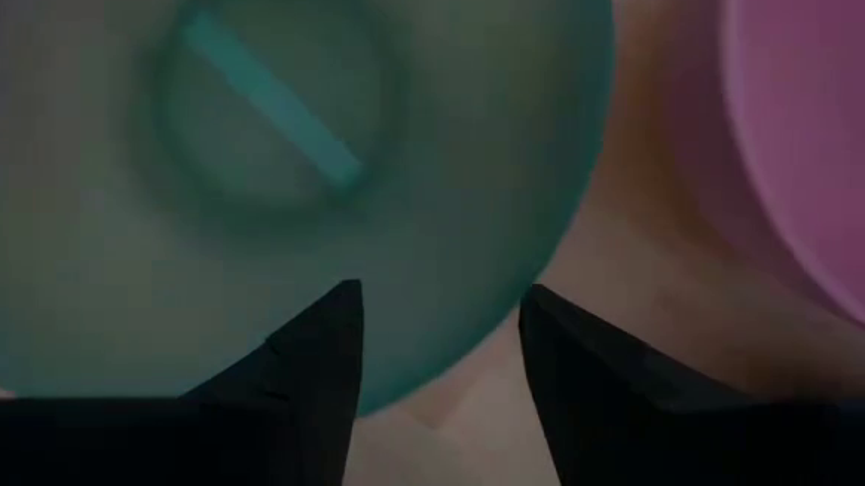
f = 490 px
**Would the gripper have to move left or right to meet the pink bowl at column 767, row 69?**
Right.

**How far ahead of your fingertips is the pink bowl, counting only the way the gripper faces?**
2.2 inches.

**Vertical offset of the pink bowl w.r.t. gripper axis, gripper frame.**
Up 1.9 inches.

